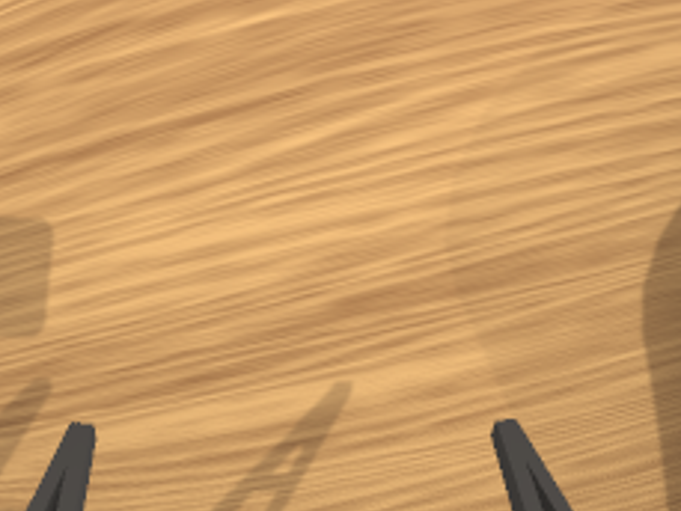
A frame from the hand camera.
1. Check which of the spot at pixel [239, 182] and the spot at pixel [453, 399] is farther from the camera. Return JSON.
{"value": "spot at pixel [453, 399]"}
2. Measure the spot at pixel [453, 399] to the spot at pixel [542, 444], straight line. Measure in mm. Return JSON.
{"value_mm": 44}
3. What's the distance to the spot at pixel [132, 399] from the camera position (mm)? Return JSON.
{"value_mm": 198}
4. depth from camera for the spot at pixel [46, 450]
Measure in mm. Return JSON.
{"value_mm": 211}
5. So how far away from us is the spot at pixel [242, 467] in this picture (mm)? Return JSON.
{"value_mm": 221}
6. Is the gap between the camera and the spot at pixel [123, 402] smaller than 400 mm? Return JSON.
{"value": true}
